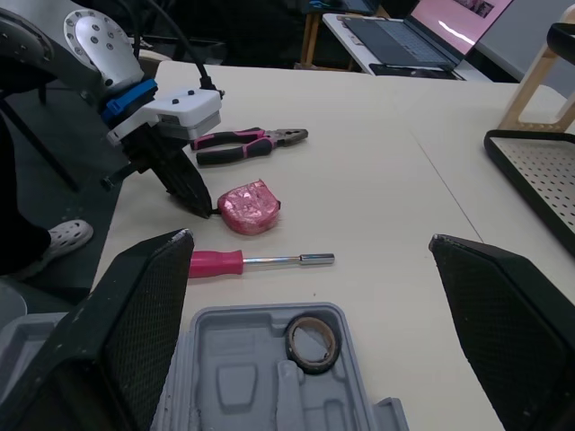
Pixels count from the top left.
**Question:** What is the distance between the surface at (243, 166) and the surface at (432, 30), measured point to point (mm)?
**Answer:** 946 millimetres

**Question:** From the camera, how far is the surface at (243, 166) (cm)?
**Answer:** 42.7 centimetres

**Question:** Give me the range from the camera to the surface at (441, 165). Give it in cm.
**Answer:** 47.7 centimetres

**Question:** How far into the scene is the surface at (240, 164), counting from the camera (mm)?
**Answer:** 428 millimetres

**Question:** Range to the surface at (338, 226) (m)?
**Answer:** 0.372 metres

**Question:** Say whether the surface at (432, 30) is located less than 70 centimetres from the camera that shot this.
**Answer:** No

